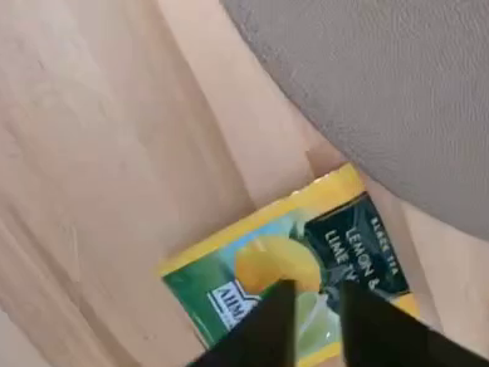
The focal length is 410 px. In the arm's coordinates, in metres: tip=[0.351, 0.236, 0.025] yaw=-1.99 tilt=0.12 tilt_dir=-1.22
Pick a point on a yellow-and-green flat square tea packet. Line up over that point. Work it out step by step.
Yellow-and-green flat square tea packet: at (241, 270)
Where the gripper would land: (304, 260)
Error right in the image ≈ -0.022 m
Error up in the image ≈ -0.003 m
Image right, in the arm's axes = (cos(yaw), sin(yaw)) = (cos(-1.99), sin(-1.99)) = (-0.407, -0.913)
Image up, in the arm's axes = (-sin(yaw), cos(yaw)) = (0.913, -0.407)
Move = error right · image right + error up · image up = -0.022 · (-0.407, -0.913) + (-0.003) · (0.913, -0.407) = (0.006, 0.021) m
New position = tip + move = (0.351, 0.236) + (0.006, 0.021) = (0.357, 0.257) m
Distance to move = √(0.006² + 0.021²) = 0.022 m
Lined up already (within 0.02 m)? 0.022 ≥ 0.02, so no
